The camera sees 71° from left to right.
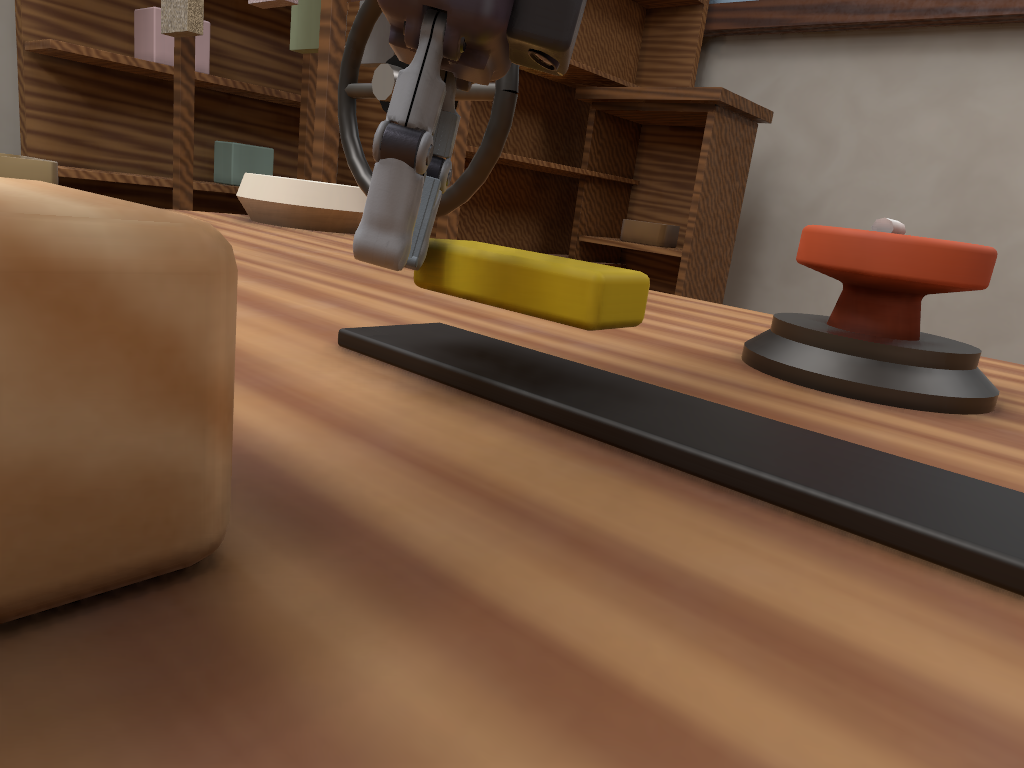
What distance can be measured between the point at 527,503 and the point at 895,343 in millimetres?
252

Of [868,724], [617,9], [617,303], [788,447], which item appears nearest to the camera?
[868,724]

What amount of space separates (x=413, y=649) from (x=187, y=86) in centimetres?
279.7

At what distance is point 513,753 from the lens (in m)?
0.092

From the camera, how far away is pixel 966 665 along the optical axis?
4.95 inches

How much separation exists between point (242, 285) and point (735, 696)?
38.6 cm

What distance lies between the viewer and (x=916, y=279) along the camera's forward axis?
32.8 cm

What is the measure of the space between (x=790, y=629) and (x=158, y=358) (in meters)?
0.116

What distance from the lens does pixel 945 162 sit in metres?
3.850

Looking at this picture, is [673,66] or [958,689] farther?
[673,66]

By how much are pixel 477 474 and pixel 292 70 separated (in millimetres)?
3693

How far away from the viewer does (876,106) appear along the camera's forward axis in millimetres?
4035

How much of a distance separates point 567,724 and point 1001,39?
4.678 m

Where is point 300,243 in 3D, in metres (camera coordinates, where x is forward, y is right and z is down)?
(0.727, -0.215, -0.143)

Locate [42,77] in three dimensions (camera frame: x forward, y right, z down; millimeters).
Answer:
(2665, -1747, -1140)

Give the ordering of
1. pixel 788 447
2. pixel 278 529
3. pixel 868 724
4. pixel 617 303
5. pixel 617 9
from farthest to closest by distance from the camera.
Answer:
pixel 617 9 > pixel 617 303 > pixel 788 447 > pixel 278 529 > pixel 868 724

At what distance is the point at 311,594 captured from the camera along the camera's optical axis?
0.121 metres

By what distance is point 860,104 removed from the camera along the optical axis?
408.6 cm

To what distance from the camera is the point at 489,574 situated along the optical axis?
0.135 metres

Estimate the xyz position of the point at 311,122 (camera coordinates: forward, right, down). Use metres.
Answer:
(2.839, -0.795, -1.037)

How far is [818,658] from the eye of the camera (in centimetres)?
12.2

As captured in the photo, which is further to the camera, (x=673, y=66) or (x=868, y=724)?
(x=673, y=66)
